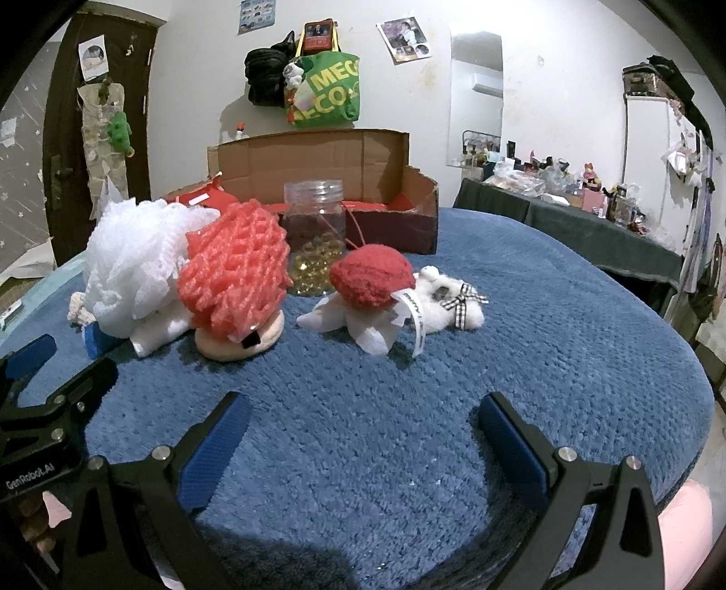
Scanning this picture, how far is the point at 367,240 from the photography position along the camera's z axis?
25.4 cm

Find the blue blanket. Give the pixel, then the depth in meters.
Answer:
(522, 363), 0.130 meters

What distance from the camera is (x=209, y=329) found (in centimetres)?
12.0

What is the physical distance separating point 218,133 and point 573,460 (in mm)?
1671

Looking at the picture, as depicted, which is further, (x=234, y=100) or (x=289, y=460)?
(x=234, y=100)

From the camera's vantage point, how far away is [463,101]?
9.617 feet

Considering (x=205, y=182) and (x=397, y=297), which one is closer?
(x=397, y=297)

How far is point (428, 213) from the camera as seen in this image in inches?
9.20

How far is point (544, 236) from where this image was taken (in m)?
0.379

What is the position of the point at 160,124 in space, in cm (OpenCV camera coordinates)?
(-119.7, -112.6, 100.8)

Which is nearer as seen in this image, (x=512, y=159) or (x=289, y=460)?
(x=289, y=460)

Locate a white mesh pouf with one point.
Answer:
(136, 263)

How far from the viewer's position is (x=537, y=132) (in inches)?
41.34

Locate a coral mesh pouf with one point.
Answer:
(236, 268)

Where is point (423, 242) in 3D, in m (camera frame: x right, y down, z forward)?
(0.057, -0.069, 0.255)

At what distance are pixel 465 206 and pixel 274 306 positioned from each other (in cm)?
131.0

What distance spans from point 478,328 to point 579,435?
0.288 ft

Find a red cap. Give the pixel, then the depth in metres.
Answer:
[377, 291], 0.129 metres

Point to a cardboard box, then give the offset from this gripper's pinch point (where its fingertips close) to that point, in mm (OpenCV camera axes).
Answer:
(370, 165), offset (11, -298, 307)

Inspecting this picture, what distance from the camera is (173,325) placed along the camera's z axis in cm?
13.4

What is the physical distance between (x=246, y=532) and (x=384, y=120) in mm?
1451

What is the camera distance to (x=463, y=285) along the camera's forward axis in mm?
173
